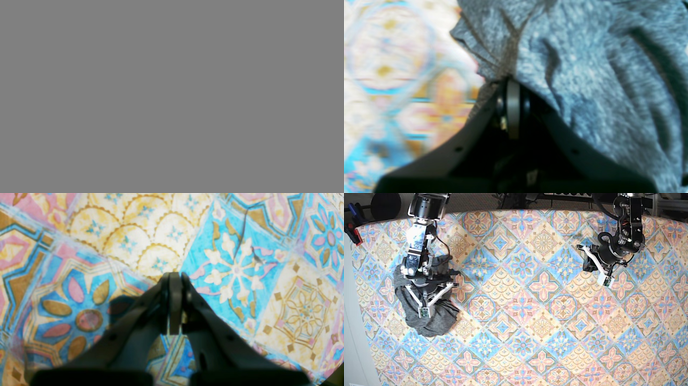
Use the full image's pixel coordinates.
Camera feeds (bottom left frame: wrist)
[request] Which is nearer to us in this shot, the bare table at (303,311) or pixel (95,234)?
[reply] pixel (95,234)
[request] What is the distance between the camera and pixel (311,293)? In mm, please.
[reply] roughly 159 millimetres
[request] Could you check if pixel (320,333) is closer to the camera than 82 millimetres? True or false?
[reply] false
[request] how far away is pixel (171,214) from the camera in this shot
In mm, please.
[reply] roughly 119 millimetres
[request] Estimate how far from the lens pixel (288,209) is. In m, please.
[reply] roughly 0.145 metres
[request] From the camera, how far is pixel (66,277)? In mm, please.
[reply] roughly 108 millimetres
